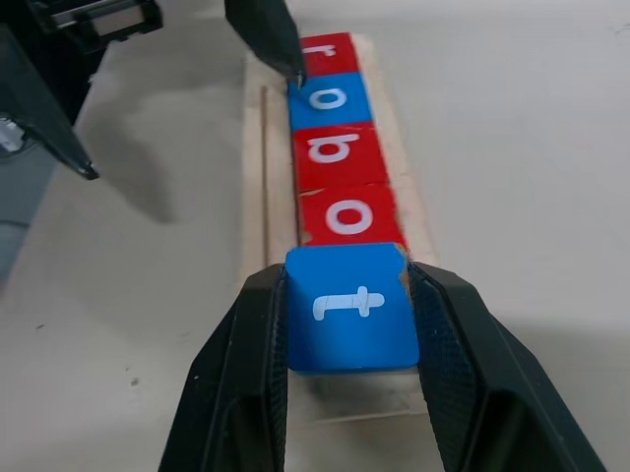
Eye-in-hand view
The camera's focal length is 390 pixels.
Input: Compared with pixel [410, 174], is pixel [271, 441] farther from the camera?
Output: no
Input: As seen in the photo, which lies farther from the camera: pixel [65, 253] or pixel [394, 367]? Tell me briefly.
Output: That's pixel [65, 253].
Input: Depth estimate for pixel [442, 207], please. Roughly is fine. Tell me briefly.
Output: Close to 13 centimetres.
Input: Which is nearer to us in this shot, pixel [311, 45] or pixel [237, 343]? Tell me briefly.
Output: Pixel [237, 343], by the look of it.
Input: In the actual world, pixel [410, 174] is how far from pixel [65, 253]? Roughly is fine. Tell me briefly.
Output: Close to 13 centimetres.
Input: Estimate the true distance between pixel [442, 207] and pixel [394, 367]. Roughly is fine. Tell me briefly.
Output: Roughly 7 centimetres.
